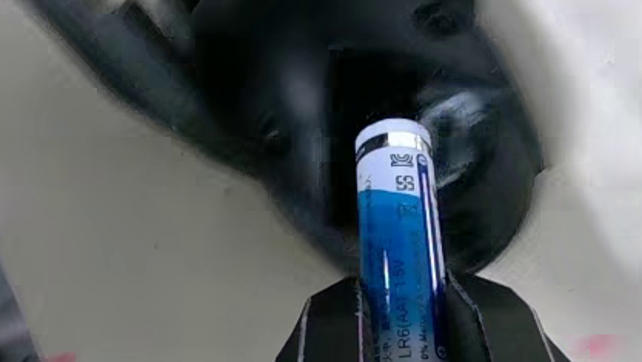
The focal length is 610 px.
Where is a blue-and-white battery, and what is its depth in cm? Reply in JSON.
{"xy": [402, 268], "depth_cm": 9.3}
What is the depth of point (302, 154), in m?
0.125
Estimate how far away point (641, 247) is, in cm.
13.3
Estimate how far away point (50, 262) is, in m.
0.161
